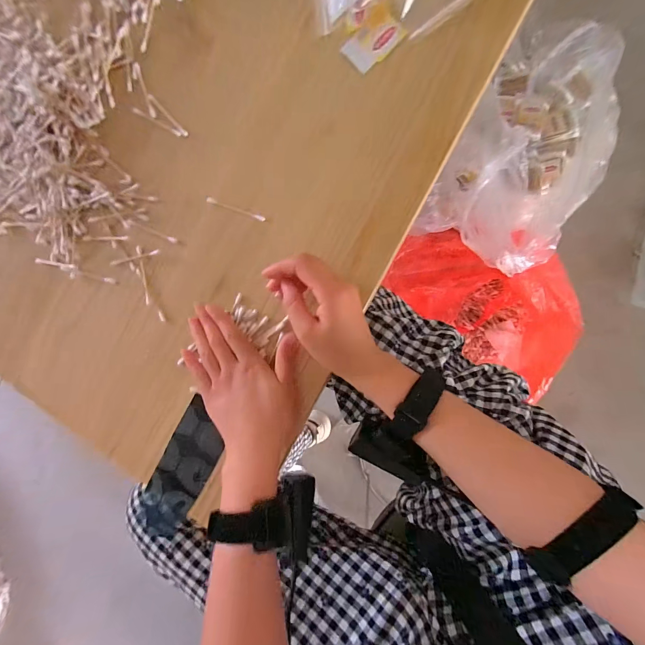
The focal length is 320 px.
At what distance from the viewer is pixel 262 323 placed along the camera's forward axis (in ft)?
1.144

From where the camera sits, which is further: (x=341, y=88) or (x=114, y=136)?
(x=114, y=136)

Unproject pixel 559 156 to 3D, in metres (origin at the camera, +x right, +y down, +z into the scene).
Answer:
(0.469, -0.327, 0.631)

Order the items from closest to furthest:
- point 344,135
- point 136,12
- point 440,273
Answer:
point 344,135 < point 136,12 < point 440,273

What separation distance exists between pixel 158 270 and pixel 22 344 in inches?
8.72

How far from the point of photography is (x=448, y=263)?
0.679m

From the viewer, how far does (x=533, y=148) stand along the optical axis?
61.9 cm

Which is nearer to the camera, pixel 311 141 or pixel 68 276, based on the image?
pixel 311 141

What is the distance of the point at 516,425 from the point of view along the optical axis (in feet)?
1.008

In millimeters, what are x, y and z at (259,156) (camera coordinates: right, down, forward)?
(-70, -183, 351)

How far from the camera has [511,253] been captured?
1.614ft

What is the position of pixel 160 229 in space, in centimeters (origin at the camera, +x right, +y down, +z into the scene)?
(-18.8, -10.8, 37.1)

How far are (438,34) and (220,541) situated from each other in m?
0.512

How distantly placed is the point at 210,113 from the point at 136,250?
0.179 metres

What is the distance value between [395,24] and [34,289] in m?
0.518

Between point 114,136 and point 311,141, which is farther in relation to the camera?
point 114,136

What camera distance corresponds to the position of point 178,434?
14.66 inches

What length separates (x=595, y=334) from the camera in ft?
2.882

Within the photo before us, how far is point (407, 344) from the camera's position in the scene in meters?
0.348

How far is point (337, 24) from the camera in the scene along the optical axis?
0.332 meters

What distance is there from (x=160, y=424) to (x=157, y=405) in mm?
23

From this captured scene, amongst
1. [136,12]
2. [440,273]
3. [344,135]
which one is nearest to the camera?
[344,135]

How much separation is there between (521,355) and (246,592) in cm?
63.3
